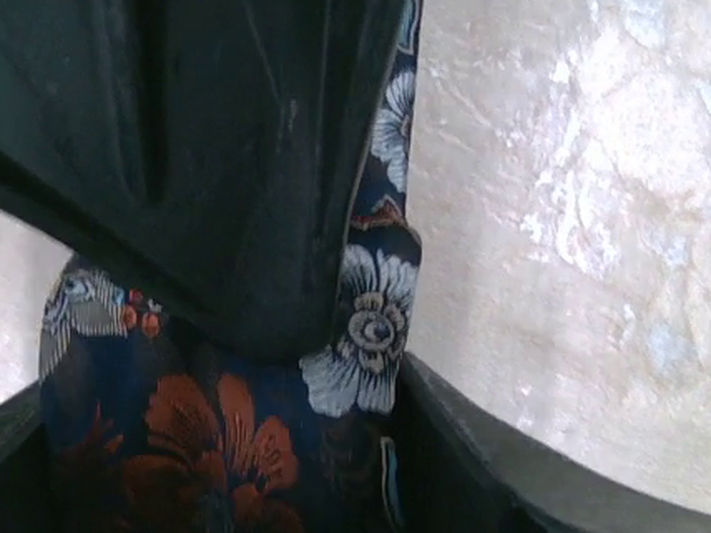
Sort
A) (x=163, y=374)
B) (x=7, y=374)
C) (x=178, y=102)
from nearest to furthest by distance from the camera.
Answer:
(x=178, y=102) < (x=163, y=374) < (x=7, y=374)

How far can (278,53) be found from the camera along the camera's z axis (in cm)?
6.8

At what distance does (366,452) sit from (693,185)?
99 mm

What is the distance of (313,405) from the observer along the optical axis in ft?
0.326

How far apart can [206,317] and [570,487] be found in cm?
4.7

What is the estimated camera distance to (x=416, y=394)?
0.117 m

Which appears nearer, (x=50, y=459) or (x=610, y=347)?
(x=50, y=459)

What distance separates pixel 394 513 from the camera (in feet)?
0.348

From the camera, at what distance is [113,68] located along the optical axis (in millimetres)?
65

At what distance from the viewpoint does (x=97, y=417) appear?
0.097m

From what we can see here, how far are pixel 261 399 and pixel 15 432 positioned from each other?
0.033 meters

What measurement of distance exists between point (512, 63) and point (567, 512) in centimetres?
10.3

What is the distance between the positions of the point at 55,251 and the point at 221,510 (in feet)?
0.245

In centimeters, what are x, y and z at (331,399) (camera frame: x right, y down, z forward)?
(-0.4, 1.8, 10.0)

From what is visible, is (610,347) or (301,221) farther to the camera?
(610,347)

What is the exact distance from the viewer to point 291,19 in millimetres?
66

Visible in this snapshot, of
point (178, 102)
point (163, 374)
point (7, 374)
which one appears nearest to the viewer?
point (178, 102)

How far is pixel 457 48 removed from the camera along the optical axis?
0.149 m

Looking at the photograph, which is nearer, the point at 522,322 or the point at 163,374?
the point at 163,374

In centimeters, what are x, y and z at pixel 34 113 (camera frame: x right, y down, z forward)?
(-3.1, -1.5, 6.7)

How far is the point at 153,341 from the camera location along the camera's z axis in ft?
0.317

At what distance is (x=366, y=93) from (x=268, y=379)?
0.045m

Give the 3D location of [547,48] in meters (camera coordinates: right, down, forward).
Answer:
(0.039, -0.045, 0.151)
